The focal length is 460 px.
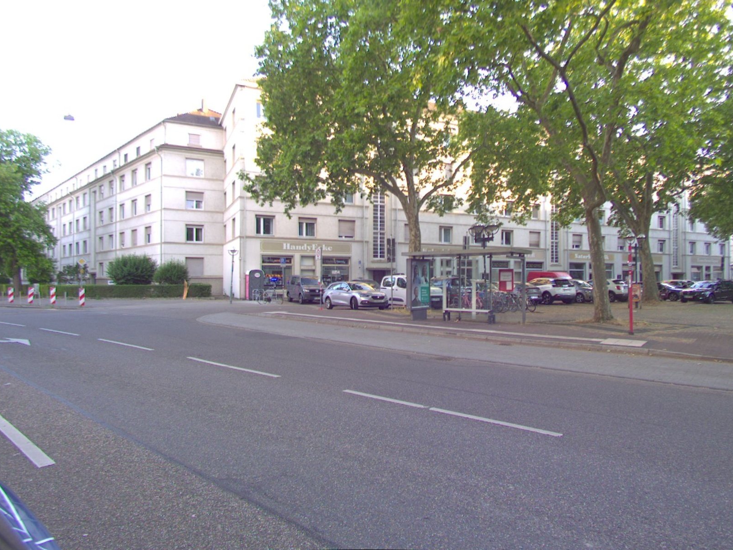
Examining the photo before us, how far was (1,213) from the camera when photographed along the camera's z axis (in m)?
43.6

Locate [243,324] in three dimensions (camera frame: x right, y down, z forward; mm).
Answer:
(-4560, 1798, 17011)

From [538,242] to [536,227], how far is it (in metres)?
1.68

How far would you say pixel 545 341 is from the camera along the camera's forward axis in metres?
12.0

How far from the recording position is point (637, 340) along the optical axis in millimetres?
11421

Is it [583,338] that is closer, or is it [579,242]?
[583,338]

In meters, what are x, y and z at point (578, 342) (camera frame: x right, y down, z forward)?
(5.37, 1.66, 11.52)

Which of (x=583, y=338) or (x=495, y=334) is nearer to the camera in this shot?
(x=583, y=338)

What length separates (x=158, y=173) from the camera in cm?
4253

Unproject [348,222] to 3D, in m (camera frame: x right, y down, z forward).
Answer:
(-1.55, -4.42, 39.81)

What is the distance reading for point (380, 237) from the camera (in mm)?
41467

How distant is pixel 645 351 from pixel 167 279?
33.9 m

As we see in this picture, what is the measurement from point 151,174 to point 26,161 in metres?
17.0

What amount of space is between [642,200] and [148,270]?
37520 millimetres

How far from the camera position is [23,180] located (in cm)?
4888

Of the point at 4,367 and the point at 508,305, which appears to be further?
the point at 508,305

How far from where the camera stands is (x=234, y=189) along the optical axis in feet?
129

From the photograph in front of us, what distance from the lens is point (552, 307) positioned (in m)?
26.0

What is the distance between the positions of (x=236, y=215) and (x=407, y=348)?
2856 cm

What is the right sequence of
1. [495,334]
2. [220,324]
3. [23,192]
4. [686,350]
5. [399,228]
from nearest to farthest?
[686,350]
[495,334]
[220,324]
[399,228]
[23,192]

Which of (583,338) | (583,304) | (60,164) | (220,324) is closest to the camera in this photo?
(583,338)

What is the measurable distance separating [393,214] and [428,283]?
24.7 metres

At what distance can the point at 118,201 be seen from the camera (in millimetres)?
50307
